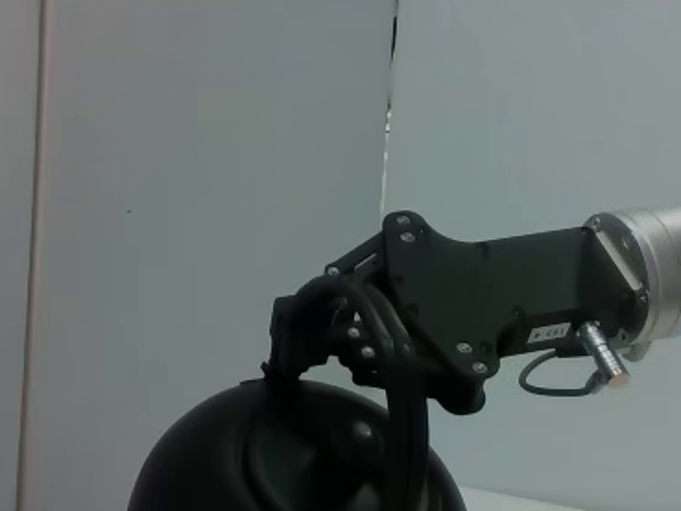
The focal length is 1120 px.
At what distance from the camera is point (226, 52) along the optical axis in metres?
0.753

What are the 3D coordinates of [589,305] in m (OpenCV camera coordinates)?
(0.094, 0.019, 0.430)

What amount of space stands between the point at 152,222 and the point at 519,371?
360 millimetres

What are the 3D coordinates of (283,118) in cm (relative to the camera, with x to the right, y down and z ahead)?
(-4.2, -9.9, 81.9)

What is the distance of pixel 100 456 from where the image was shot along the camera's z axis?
0.673 meters

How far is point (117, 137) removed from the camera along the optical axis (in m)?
0.667

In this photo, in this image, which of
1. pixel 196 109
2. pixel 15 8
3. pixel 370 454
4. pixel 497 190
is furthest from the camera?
pixel 497 190

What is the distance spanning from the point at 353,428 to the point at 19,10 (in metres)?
0.334

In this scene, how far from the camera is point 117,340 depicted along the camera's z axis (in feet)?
2.230

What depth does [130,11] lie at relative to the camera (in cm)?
67.0

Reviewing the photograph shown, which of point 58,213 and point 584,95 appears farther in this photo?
point 584,95

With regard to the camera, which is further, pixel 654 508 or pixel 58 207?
pixel 654 508

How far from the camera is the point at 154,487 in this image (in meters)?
0.380

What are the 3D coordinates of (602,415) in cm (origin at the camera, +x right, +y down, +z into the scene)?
(20.4, 12.6, 88.3)

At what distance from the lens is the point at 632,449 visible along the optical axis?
2.861ft

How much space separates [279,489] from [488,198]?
1.935ft

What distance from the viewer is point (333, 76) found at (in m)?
0.876

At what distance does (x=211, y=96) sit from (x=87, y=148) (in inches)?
4.80

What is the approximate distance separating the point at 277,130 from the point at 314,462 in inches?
18.42

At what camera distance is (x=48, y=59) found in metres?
0.617

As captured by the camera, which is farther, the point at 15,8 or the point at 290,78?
the point at 290,78

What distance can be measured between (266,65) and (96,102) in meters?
0.176

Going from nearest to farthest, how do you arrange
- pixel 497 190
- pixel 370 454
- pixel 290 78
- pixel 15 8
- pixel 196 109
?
pixel 370 454 → pixel 15 8 → pixel 196 109 → pixel 290 78 → pixel 497 190
